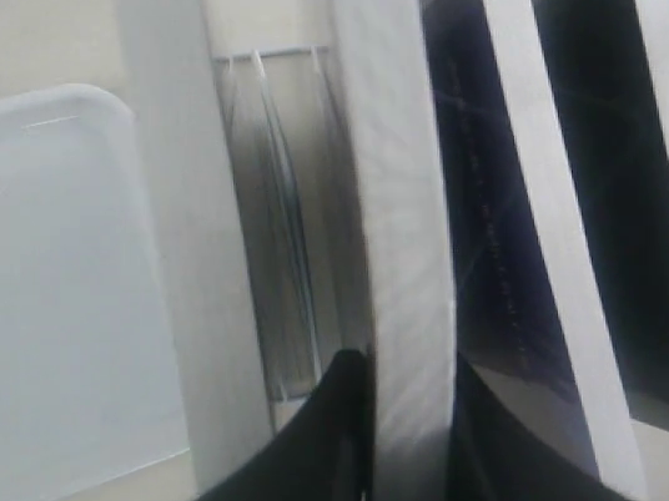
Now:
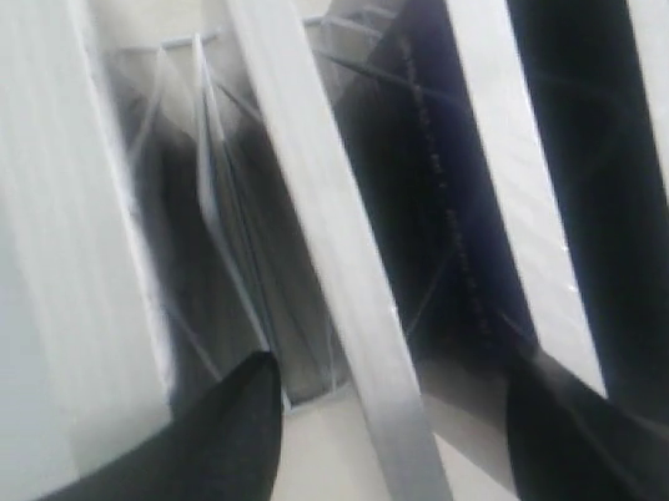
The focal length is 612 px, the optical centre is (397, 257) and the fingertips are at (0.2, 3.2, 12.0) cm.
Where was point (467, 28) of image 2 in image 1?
[506, 54]
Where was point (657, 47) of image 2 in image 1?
[666, 71]
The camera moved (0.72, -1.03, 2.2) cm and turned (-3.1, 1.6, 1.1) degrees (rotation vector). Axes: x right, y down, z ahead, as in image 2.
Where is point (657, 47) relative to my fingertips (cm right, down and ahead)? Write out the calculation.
Same point in image 1: (666, 71)
Lens distortion: small, but the parallax is too slight for a reliable depth
Estimated depth: about 11.7 cm
Right of the camera = (x - centre x) * depth / focal length = (657 - 397) * 11.7 / 612 = 5.0 cm
Down from the camera = (y - centre y) * depth / focal length = (47 - 257) * 11.7 / 612 = -4.0 cm
From the fingertips = (right, down, depth) - fingertips = (5.0, -4.0, 11.7) - (0.2, 3.2, 12.0) = (4.8, -7.2, -0.3) cm
Is that point where the fingertips would close? no
